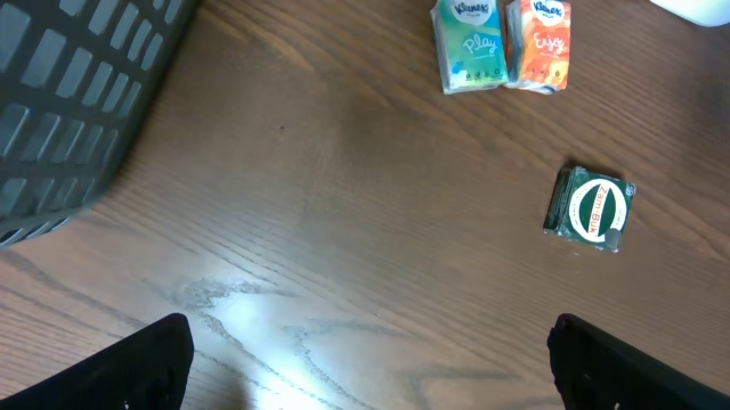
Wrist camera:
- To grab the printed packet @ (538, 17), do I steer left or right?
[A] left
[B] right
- [B]
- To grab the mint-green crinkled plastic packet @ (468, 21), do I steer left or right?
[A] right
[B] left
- [A]
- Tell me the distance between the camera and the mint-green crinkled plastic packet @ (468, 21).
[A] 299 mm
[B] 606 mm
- [A]
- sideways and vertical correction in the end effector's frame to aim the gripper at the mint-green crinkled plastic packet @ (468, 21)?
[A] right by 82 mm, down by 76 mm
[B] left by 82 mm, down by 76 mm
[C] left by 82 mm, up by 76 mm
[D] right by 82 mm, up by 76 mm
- [D]
